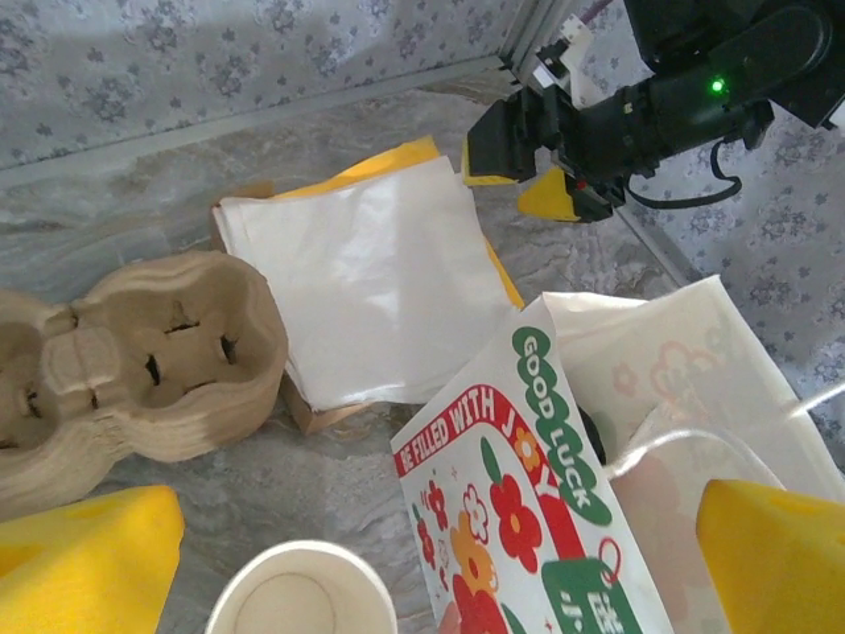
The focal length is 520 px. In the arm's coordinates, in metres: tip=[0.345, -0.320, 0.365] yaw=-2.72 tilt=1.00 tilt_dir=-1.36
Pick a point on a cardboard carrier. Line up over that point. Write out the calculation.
Cardboard carrier: pixel (134, 371)
Going straight down, the gripper lands at: (301, 583)
Offset right in the image ≈ -0.113 m
Offset up in the image ≈ 0.104 m
Image right, in the arm's axes = (cos(yaw), sin(yaw)) = (cos(-2.72), sin(-2.72)) = (-0.912, -0.409)
Image up, in the arm's axes = (-sin(yaw), cos(yaw)) = (0.409, -0.912)
Move = offset right × image right + offset up × image up = -0.113 × (-0.912, -0.409) + 0.104 × (0.409, -0.912) = (0.146, -0.049) m
Goal = tip + move = (0.345, -0.320) + (0.146, -0.049) = (0.491, -0.369) m
Length of the move = √(0.146² + (-0.049)²) = 0.154 m
Already lined up (within 0.02 m)? 0.154 ≥ 0.02, so no
